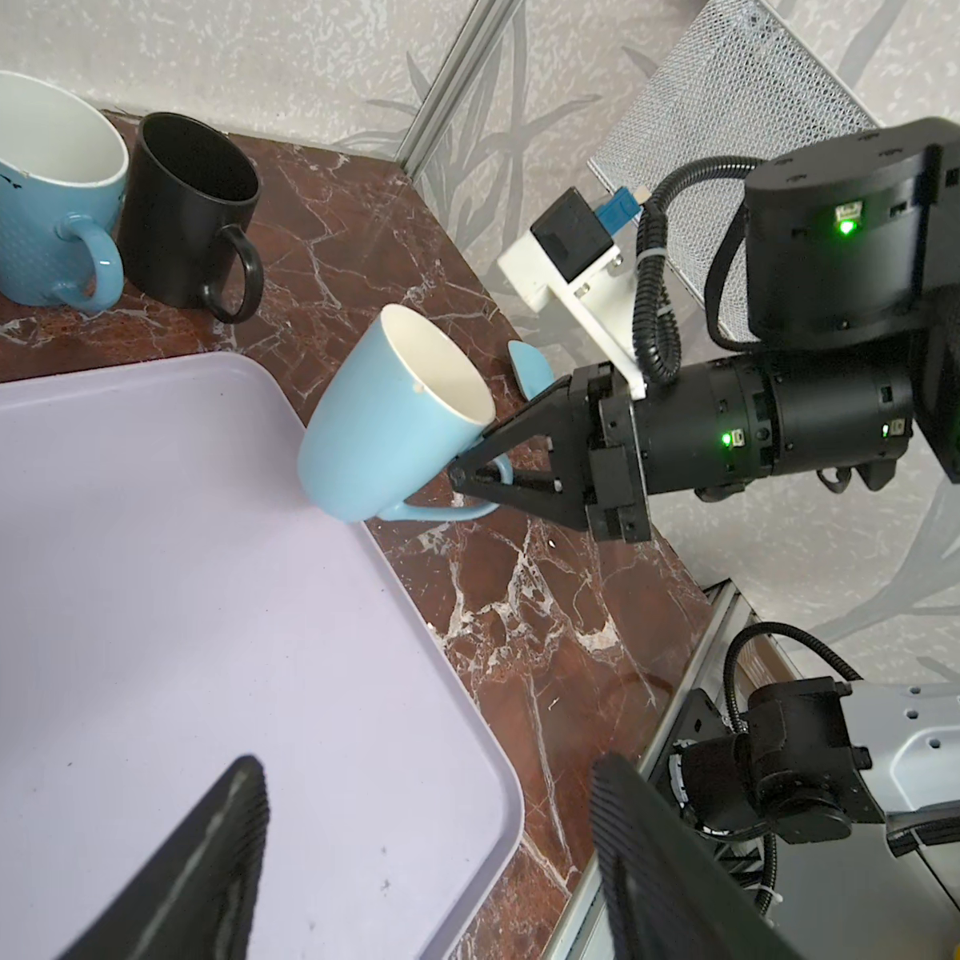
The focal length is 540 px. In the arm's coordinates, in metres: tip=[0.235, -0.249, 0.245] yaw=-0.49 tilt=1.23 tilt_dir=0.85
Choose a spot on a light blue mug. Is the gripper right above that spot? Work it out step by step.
Light blue mug: pixel (403, 411)
Spot straight below the gripper: (149, 895)
Error right in the image ≈ 0.036 m
Error up in the image ≈ 0.173 m
Image right, in the arm's axes = (cos(yaw), sin(yaw)) = (cos(-0.49), sin(-0.49)) = (0.882, -0.471)
Image up, in the arm's axes = (-sin(yaw), cos(yaw)) = (0.471, 0.882)
Move = error right × image right + error up × image up = 0.036 × (0.882, -0.471) + 0.173 × (0.471, 0.882) = (0.113, 0.136) m
New position = tip + move = (0.235, -0.249) + (0.113, 0.136) = (0.348, -0.113) m
Distance to move = √(0.113² + 0.136²) = 0.177 m
Lined up (within 0.02 m)? 0.177 ≥ 0.02, so no
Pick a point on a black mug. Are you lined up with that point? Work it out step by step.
Black mug: pixel (169, 271)
Spot straight below the gripper: (149, 895)
Error right in the image ≈ -0.098 m (as if seen from straight overhead; perspective puts the point's pixel right of the landing spot)
Error up in the image ≈ 0.340 m
Image right, in the arm's axes = (cos(yaw), sin(yaw)) = (cos(-0.49), sin(-0.49)) = (0.882, -0.471)
Image up, in the arm's axes = (-sin(yaw), cos(yaw)) = (0.471, 0.882)
Move = error right × image right + error up × image up = -0.098 × (0.882, -0.471) + 0.340 × (0.471, 0.882) = (0.074, 0.346) m
New position = tip + move = (0.235, -0.249) + (0.074, 0.346) = (0.309, 0.097) m
Distance to move = √(0.074² + 0.346²) = 0.354 m
Lined up (within 0.02 m)? 0.354 ≥ 0.02, so no
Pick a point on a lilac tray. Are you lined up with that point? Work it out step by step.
Lilac tray: pixel (83, 605)
Spot straight below the gripper: (149, 895)
Error right in the image ≈ -0.068 m
Error up in the image ≈ 0.115 m
Image right, in the arm's axes = (cos(yaw), sin(yaw)) = (cos(-0.49), sin(-0.49)) = (0.882, -0.471)
Image up, in the arm's axes = (-sin(yaw), cos(yaw)) = (0.471, 0.882)
Move = error right × image right + error up × image up = -0.068 × (0.882, -0.471) + 0.115 × (0.471, 0.882) = (-0.006, 0.133) m
New position = tip + move = (0.235, -0.249) + (-0.006, 0.133) = (0.229, -0.116) m
Distance to move = √((-0.006)² + 0.133²) = 0.133 m
Lined up (within 0.02 m)? 0.133 ≥ 0.02, so no
